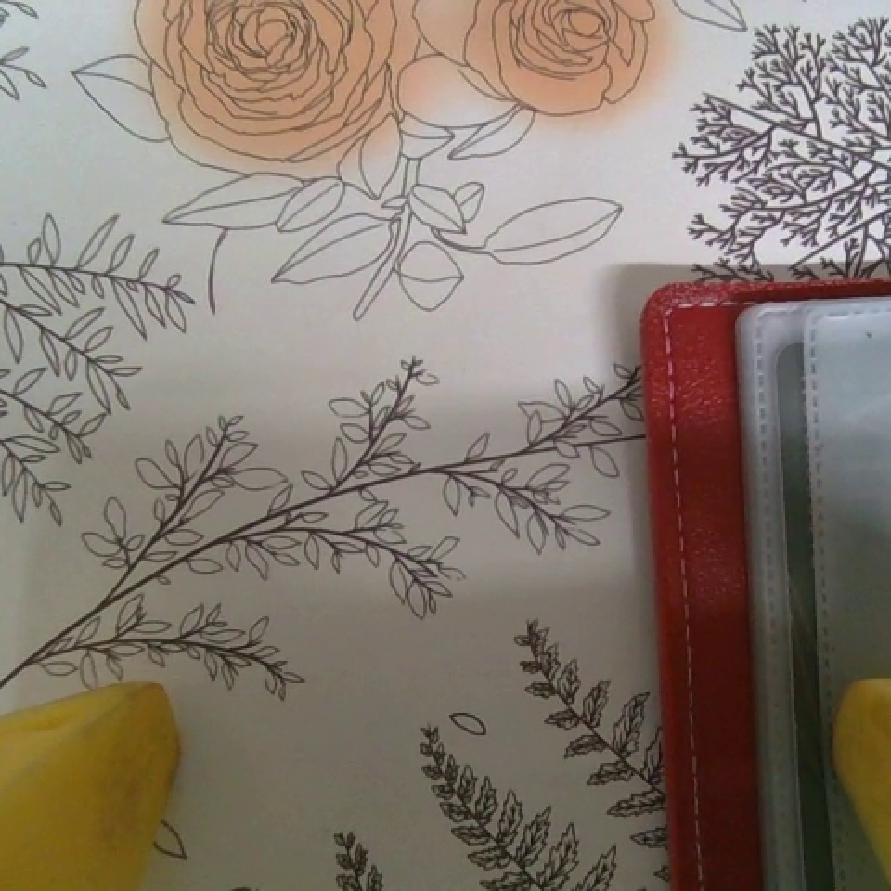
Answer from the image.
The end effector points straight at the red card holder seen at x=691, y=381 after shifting 21 millimetres to the right and 38 millimetres up.
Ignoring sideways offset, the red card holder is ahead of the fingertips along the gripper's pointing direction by 21 millimetres.
